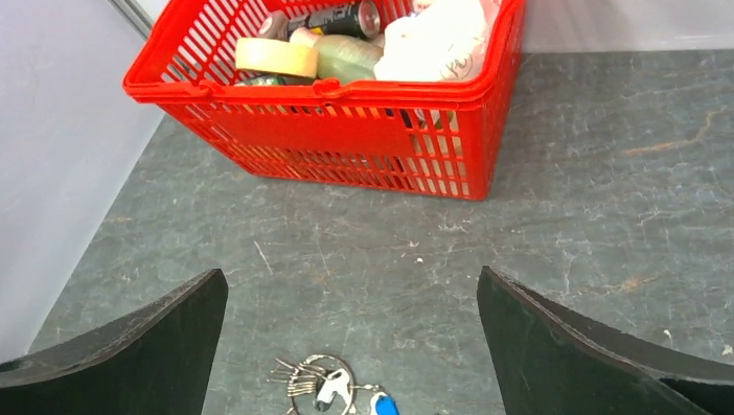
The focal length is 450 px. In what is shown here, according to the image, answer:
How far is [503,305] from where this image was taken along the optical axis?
124 mm

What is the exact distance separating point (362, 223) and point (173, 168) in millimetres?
408

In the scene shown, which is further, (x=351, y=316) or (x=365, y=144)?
(x=351, y=316)

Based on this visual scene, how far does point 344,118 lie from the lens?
470 millimetres

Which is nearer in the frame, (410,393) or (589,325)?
(589,325)

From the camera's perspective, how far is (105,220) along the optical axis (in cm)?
81.0

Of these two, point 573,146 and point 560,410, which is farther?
point 573,146

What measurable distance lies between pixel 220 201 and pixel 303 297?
247 millimetres

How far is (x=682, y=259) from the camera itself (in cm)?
47.2

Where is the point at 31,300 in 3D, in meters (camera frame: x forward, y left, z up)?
(0.773, 0.596, -0.165)

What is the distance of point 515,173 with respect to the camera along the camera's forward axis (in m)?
0.585

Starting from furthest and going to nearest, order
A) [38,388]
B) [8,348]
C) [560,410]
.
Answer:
[8,348]
[560,410]
[38,388]

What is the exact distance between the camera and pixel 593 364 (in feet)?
0.254

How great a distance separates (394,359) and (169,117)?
0.673 meters

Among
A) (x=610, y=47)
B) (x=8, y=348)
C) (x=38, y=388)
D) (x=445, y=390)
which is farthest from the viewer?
(x=8, y=348)

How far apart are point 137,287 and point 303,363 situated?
0.330 m

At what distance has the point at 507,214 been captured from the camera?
0.560m

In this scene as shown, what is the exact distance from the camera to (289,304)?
1.956 feet

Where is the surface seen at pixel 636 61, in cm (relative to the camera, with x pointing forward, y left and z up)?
(61.1, -35.7, 19.4)

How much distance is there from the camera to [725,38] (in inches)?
22.61

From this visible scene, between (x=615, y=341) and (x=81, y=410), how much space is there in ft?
0.312

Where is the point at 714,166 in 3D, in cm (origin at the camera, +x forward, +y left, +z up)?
(51.0, -38.8, 4.5)

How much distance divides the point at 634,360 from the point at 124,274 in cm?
79.0
